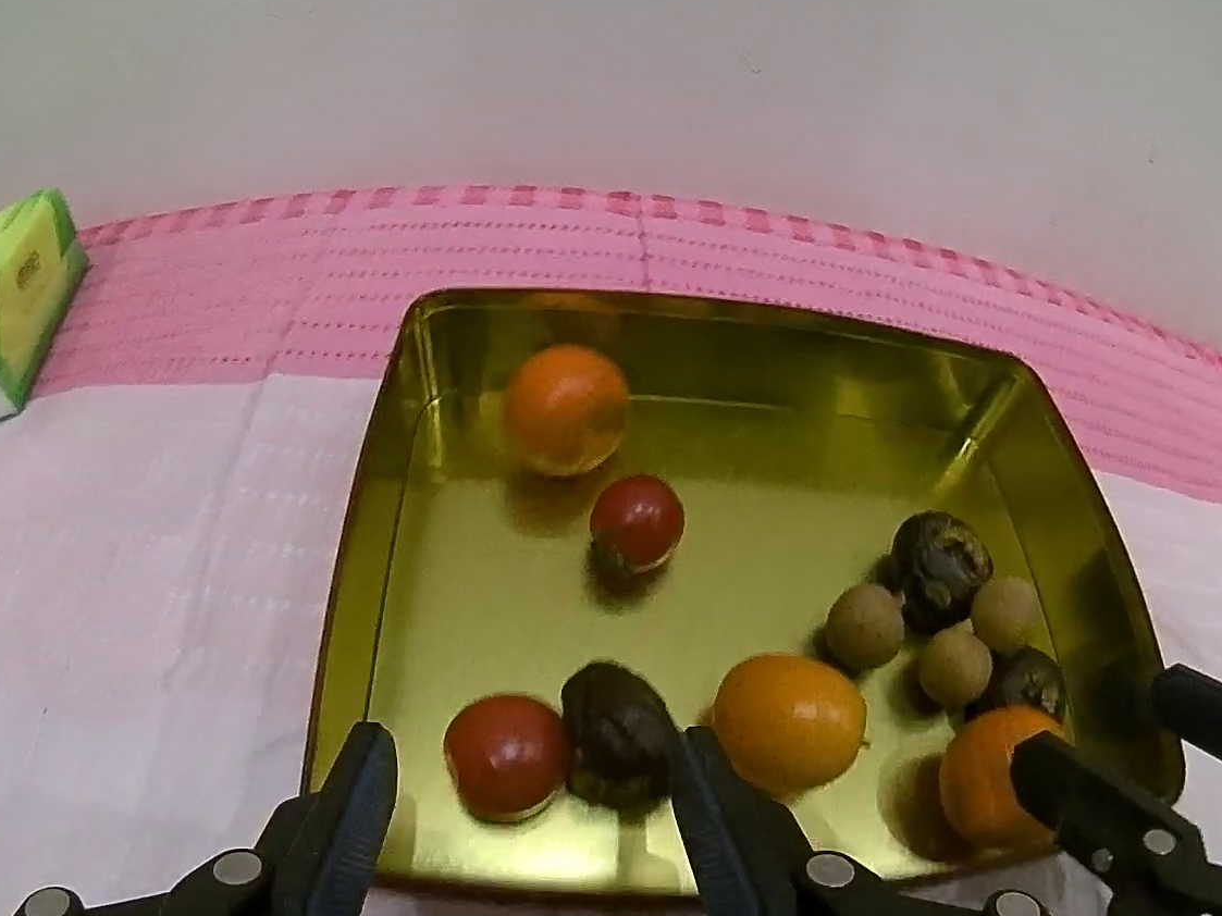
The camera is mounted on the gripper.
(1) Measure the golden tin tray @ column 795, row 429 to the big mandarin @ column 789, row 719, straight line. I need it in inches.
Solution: It comes to 5.1in.
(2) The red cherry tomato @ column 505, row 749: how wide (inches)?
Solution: Somewhere near 1.1in.
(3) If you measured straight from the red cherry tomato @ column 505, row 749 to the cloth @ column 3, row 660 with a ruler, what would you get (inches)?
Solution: About 7.3in.
